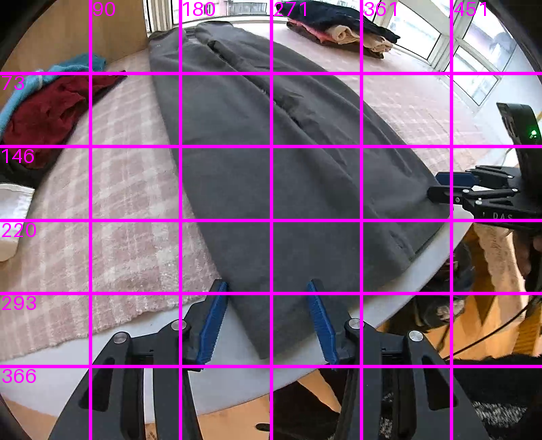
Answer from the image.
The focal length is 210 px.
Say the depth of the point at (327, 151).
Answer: 16.7 centimeters
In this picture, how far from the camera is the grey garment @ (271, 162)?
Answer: 15.6 centimeters
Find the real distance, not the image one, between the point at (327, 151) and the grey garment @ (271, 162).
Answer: 5.2 centimeters
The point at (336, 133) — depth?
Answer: 17.7 centimeters
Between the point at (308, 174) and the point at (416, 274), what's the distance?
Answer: 12.7 centimeters
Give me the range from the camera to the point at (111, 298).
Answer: 11.1 centimeters
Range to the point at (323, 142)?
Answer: 17.1 centimeters
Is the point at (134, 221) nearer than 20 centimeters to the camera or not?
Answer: yes
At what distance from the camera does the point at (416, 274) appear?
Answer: 14.5 centimeters
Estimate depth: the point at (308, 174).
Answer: 15.5 centimeters
